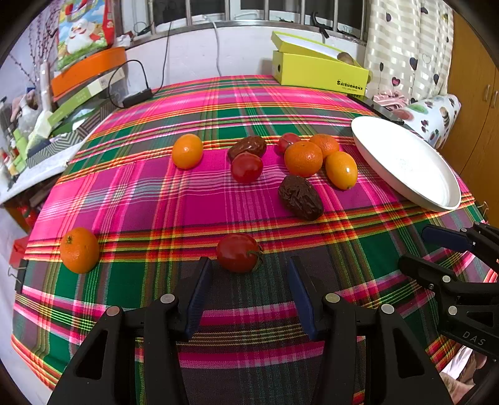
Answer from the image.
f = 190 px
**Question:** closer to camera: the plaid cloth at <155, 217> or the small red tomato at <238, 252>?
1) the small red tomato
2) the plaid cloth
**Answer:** 1

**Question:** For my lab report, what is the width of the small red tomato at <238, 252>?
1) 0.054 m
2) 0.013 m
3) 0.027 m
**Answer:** 3

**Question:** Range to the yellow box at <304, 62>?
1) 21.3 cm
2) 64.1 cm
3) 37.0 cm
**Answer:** 3

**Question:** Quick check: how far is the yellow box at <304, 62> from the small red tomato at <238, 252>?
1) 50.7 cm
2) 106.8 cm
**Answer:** 1

